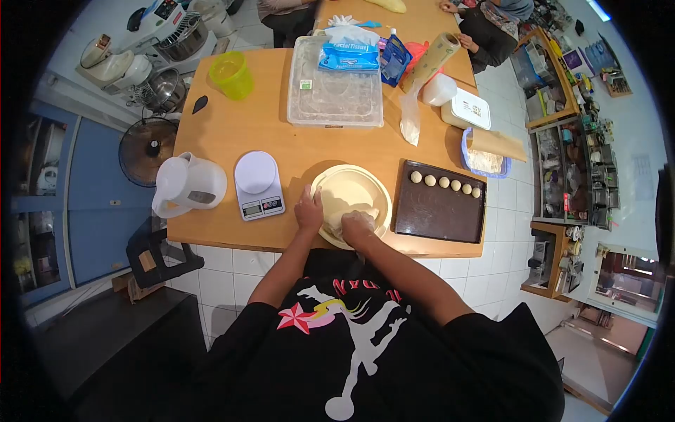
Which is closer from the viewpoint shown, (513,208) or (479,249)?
(479,249)

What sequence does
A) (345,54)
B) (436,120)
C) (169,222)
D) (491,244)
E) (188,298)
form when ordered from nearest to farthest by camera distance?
1. (345,54)
2. (169,222)
3. (436,120)
4. (188,298)
5. (491,244)

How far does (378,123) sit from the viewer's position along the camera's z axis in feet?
1.938

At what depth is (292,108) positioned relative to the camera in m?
0.563

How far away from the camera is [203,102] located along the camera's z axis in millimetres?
575

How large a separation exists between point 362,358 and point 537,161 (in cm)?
255.6

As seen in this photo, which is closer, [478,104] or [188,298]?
[478,104]

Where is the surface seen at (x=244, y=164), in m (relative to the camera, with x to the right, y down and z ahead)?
(-0.292, -0.163, 0.588)

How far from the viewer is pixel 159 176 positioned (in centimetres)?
38.2

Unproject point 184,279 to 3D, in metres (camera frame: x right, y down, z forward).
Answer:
(-1.192, 0.459, 1.264)

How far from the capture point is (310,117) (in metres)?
0.570

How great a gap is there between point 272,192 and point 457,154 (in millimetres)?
646

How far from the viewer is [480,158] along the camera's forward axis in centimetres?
65.9

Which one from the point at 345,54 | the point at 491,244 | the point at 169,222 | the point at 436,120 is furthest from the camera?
the point at 491,244

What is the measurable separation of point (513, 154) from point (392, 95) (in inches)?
20.38

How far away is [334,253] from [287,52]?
28.50 inches

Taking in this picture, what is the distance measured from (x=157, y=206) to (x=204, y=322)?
129.4 centimetres

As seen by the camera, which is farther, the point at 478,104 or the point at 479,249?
the point at 479,249

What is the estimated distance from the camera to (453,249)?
0.711 metres

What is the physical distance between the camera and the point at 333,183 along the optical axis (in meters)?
0.657

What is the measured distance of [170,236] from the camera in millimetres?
569

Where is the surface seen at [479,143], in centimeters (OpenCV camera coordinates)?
(48.8, -27.1, 62.5)

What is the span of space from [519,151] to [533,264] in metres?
1.832
